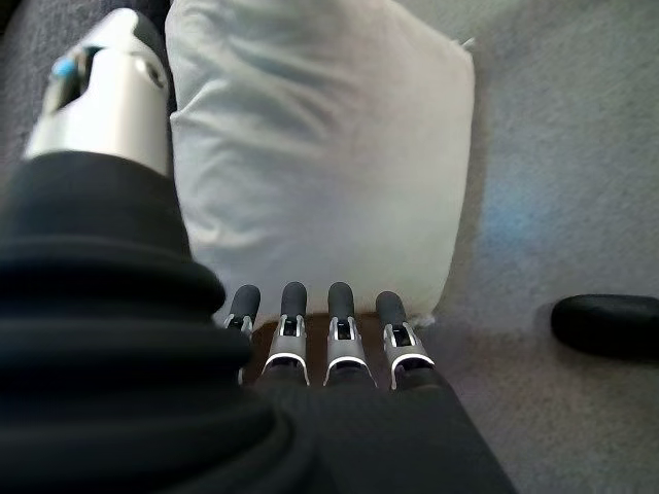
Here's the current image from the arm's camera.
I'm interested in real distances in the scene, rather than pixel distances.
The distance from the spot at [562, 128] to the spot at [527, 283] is 189 millimeters.
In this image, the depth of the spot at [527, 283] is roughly 394 millimeters.
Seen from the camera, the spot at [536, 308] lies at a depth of 388 millimeters.
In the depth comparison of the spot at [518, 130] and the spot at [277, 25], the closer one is the spot at [277, 25].
